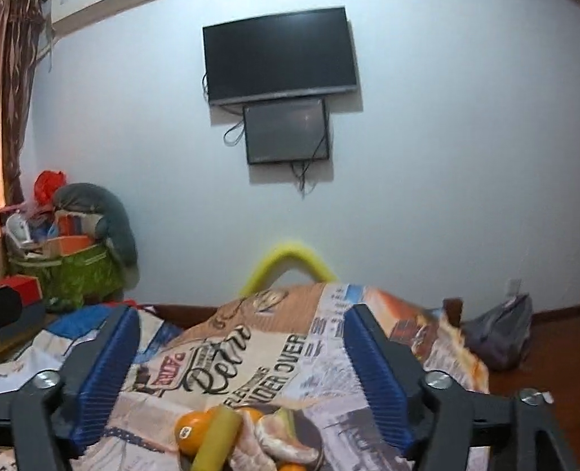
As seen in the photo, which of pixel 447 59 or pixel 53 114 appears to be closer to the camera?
pixel 447 59

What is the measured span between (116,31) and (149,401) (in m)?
2.021

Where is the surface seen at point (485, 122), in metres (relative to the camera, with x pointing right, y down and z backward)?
(1.000, -0.543, -1.488)

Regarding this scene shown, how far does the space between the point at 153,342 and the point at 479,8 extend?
215.9 centimetres

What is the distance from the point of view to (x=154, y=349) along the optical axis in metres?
1.055

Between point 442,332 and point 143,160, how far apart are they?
165.6 cm

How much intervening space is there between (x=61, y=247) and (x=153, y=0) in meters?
1.476

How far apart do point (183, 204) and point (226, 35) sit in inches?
35.80

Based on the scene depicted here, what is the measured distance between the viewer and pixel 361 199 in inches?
65.14

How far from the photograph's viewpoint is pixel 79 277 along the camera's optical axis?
1512 mm

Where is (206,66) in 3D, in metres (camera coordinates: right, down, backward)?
(-0.391, -0.831, -1.532)

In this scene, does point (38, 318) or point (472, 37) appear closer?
point (38, 318)

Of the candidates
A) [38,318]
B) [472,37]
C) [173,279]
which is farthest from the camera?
[173,279]

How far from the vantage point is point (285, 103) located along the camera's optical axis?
60.03 inches

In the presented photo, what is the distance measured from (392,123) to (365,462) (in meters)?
1.486

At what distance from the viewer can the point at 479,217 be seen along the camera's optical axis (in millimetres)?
1594

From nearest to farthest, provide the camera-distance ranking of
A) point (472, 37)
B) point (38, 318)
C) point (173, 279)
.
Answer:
1. point (38, 318)
2. point (472, 37)
3. point (173, 279)

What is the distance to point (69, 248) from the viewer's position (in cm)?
150.8

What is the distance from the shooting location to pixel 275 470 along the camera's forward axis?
1.140 ft

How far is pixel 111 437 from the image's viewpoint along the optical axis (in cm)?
39.2

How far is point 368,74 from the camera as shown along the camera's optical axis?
1.520m

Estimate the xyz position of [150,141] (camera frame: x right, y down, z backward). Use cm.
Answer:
(-74.5, -50.9, -172.8)

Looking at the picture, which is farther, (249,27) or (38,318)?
(249,27)
